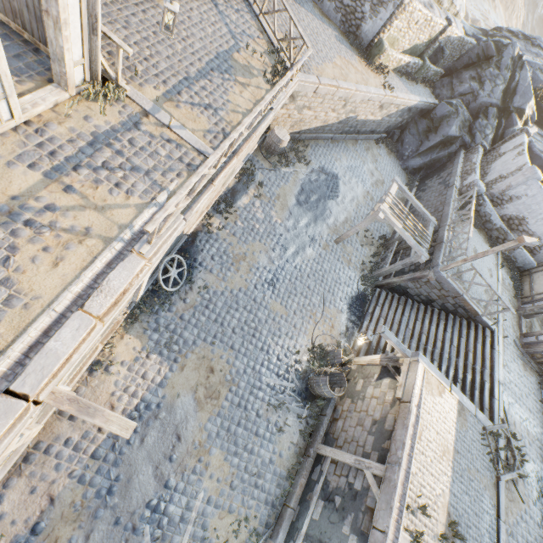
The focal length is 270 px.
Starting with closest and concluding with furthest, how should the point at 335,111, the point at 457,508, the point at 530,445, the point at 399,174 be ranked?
the point at 457,508 < the point at 530,445 < the point at 335,111 < the point at 399,174

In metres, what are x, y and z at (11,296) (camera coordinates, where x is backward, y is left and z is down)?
(-4.44, 4.25, 0.41)

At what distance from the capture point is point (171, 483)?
723cm

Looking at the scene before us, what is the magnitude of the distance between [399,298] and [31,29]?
15.6 m

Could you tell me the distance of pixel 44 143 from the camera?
218 inches

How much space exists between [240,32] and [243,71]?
7.59ft

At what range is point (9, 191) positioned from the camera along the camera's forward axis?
4.95m

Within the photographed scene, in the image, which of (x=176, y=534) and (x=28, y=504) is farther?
(x=176, y=534)

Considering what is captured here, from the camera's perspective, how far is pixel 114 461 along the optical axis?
6816mm

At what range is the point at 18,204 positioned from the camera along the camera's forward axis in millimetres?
4938

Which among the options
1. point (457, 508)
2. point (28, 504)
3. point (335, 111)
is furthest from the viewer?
point (335, 111)

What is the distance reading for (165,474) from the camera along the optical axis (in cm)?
723

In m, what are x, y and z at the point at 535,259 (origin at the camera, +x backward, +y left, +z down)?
(-15.70, -15.28, -0.71)

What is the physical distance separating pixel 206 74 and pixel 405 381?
38.7ft

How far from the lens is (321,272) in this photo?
1283 cm

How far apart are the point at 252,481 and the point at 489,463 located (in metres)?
7.78

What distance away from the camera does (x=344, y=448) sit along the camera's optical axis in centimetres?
862

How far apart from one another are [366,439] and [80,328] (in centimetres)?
837

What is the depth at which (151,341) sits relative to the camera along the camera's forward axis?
8195 millimetres

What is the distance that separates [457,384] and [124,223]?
1282cm

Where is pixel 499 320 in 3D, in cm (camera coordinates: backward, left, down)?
(-1278, -1072, 230)

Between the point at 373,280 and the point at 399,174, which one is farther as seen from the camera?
the point at 399,174

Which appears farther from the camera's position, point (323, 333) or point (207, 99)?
point (323, 333)
